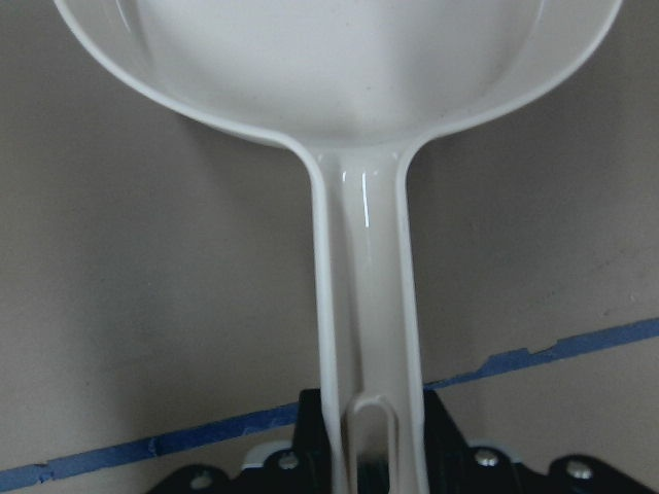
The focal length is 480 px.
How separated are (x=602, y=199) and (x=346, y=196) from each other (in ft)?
0.52

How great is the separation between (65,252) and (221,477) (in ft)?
0.54

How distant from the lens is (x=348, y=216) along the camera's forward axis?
6.24 inches

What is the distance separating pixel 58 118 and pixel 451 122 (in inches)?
7.10

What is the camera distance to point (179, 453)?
230mm

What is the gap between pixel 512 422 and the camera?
0.796ft

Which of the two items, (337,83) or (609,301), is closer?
(337,83)

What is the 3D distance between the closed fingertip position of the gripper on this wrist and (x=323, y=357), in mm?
33

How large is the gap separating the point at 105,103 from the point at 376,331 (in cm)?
16.9

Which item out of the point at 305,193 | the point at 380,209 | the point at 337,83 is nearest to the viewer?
the point at 380,209

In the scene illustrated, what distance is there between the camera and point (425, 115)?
0.695ft

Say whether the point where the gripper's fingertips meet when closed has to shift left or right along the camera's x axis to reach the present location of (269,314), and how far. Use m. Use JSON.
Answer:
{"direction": "left", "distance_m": 0.043}

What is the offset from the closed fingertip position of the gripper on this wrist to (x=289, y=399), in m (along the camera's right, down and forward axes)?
(-0.033, 0.017, 0.074)

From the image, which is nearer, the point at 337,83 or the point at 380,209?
the point at 380,209

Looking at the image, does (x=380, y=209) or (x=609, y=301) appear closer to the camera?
(x=380, y=209)

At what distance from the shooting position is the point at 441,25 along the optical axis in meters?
0.21

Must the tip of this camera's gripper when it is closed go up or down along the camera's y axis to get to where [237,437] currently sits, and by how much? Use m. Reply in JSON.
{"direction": "down", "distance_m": 0.035}

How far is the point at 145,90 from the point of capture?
15.9cm

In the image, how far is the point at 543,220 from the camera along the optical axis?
0.794 feet

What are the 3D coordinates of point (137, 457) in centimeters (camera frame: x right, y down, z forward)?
(-9.3, 10.0, 22.9)

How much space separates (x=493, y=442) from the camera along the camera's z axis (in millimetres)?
242

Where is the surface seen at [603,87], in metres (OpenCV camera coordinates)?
(0.139, -0.082, 0.243)

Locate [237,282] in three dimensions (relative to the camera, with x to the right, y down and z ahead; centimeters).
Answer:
(-4.6, 1.6, 23.1)

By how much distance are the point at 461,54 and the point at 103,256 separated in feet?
0.62

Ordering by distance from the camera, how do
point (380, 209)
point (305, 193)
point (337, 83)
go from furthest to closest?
point (305, 193), point (337, 83), point (380, 209)

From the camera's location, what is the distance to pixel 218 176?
22.9 cm

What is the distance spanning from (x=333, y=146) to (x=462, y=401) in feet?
0.50
